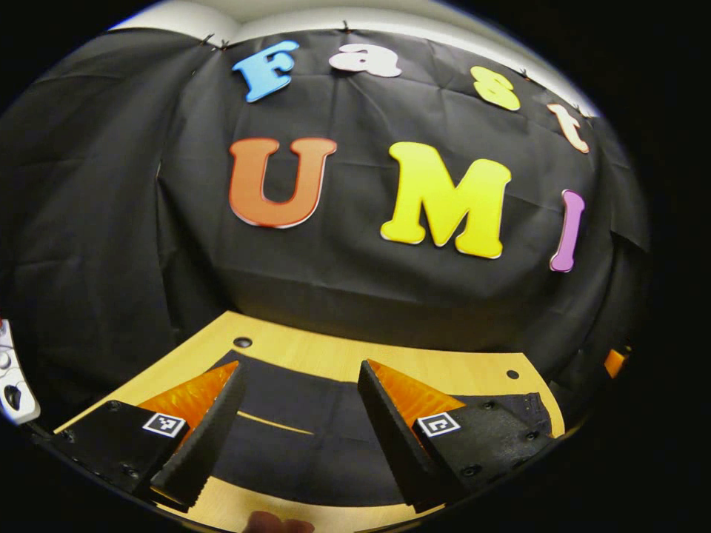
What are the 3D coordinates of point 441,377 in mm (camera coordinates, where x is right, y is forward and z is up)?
(231, 516, -310)

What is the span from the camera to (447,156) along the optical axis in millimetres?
495

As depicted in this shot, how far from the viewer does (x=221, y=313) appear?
0.724m

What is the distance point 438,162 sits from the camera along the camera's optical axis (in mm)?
501

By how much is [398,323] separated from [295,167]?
546 millimetres

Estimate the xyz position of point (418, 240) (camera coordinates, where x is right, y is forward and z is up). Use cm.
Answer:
(15.6, 56.0, 7.1)

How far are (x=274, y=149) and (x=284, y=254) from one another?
1.047 feet

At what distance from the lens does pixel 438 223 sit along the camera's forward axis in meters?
0.544

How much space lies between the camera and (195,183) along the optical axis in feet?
1.722

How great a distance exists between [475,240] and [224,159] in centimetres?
71.3

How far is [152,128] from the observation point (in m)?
0.394

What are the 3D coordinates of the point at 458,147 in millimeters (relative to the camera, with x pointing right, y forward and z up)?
(275, 485, 329)

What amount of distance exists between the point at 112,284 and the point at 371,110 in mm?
903

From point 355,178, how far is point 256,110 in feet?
1.209

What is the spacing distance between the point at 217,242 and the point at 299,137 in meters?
0.406

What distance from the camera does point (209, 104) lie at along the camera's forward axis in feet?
1.485

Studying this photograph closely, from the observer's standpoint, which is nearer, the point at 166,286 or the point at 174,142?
the point at 174,142

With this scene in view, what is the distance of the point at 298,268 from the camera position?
60.5 cm

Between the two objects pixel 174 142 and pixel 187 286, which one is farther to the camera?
pixel 187 286

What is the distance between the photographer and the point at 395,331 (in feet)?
2.153
